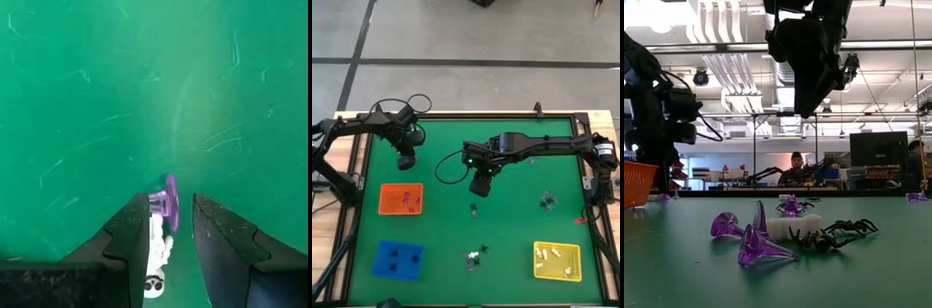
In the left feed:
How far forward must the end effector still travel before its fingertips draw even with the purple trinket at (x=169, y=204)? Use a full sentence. The remaining forward travel before the fingers are even with the purple trinket at (x=169, y=204) is 0.013 m.
